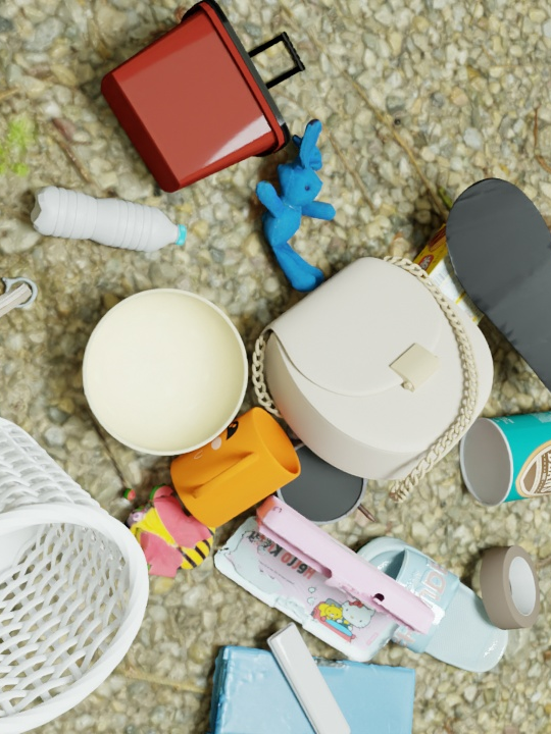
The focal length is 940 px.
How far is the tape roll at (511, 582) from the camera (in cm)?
107.8
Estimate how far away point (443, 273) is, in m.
1.004
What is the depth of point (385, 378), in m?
0.879
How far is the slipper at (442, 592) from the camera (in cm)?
102.9
